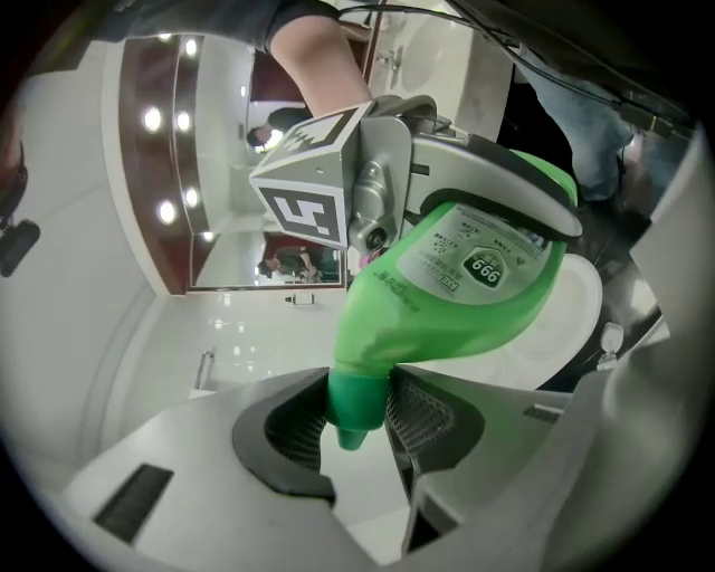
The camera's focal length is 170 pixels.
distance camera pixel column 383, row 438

About 524 mm

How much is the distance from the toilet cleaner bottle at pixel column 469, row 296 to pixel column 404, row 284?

About 35 mm

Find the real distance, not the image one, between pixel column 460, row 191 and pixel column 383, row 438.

About 798 mm

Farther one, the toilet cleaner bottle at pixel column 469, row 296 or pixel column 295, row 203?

Pixel column 295, row 203

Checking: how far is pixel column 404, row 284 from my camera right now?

About 90 mm

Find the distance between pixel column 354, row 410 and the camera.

About 65 mm

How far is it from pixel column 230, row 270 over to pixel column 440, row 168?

About 1298 mm

